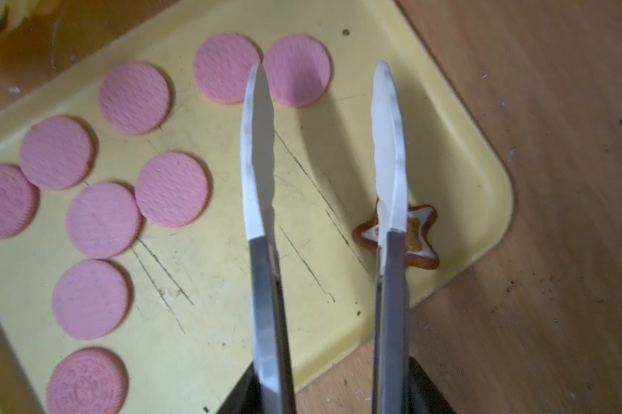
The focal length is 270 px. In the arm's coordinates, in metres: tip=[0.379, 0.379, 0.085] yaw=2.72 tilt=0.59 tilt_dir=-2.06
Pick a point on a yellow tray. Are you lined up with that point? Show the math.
Yellow tray: pixel (184, 349)
Spot straight below the gripper: (322, 323)
Offset right in the image ≈ -0.082 m
Offset up in the image ≈ -0.014 m
Image right, in the arm's axes = (cos(yaw), sin(yaw)) = (cos(2.72), sin(2.72)) = (-0.912, 0.409)
Image up, in the arm's axes = (-sin(yaw), cos(yaw)) = (-0.409, -0.912)
Move = offset right * image right + offset up * image up = -0.082 * (-0.912, 0.409) + (-0.014) * (-0.409, -0.912) = (0.081, -0.021) m
New position = tip + move = (0.379, 0.379) + (0.081, -0.021) = (0.460, 0.358) m
Length of the move = sqrt(0.081^2 + (-0.021)^2) = 0.084 m
Lined up (within 0.02 m)? 0.084 >= 0.02, so no
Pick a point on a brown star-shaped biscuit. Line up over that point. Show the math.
Brown star-shaped biscuit: pixel (422, 257)
Spot straight below the gripper: (322, 323)
Offset right in the image ≈ 0.057 m
Offset up in the image ≈ 0.037 m
Image right, in the arm's axes = (cos(yaw), sin(yaw)) = (cos(2.72), sin(2.72)) = (-0.912, 0.409)
Image up, in the arm's axes = (-sin(yaw), cos(yaw)) = (-0.409, -0.912)
Move = offset right * image right + offset up * image up = 0.057 * (-0.912, 0.409) + 0.037 * (-0.409, -0.912) = (-0.067, -0.010) m
New position = tip + move = (0.379, 0.379) + (-0.067, -0.010) = (0.312, 0.369) m
Length of the move = sqrt((-0.067)^2 + (-0.010)^2) = 0.068 m
Lined up before moving (within 0.02 m)? 0.068 >= 0.02, so no
